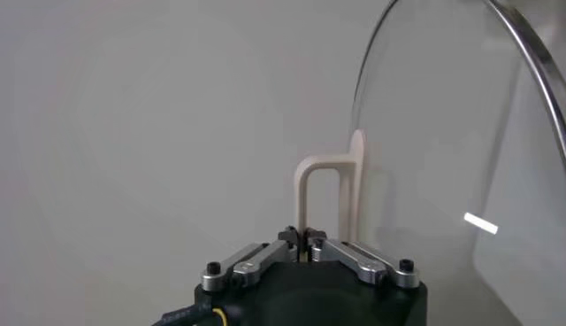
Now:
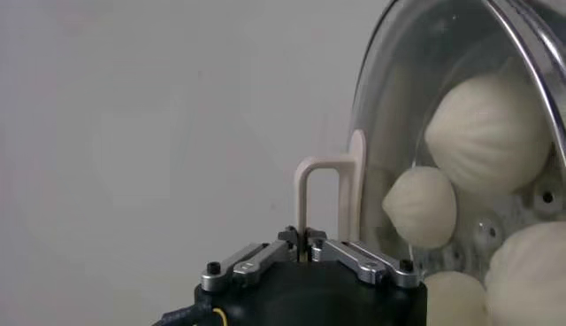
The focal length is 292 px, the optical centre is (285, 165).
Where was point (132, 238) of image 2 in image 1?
[183, 28]
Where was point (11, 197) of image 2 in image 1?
out of view
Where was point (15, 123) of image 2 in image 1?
out of view
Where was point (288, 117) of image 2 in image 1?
out of view
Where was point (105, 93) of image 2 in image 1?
out of view
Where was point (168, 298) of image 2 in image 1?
[221, 95]
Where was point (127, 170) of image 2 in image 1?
out of view
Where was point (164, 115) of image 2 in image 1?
out of view
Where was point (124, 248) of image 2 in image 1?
[176, 40]
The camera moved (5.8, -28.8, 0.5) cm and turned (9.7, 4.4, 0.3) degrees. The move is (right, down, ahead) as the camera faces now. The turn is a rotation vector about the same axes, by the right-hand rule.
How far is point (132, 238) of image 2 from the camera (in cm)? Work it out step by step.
Same point in image 1: (183, 28)
Lens distortion: small
With the camera's turn undone = (183, 28) rotated by (-9.7, -4.4, -0.3) degrees = (164, 82)
Disparity in y = 82 − 238 = -156 px
Pixels from centre = 82 − 165 = -83 px
Depth = (focal length × move down − pixels from centre × move ahead) ÷ disparity = (292 × (-28.8) − (-83) × 0.5) ÷ (-156) = (-8409.6 − (-41.5)) ÷ (-156) = -8368.1 ÷ (-156) = 53.6 cm
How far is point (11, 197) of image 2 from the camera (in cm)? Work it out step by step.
Same point in image 1: out of view, so can't triangulate
Depth by eye ≈ 52.5 cm
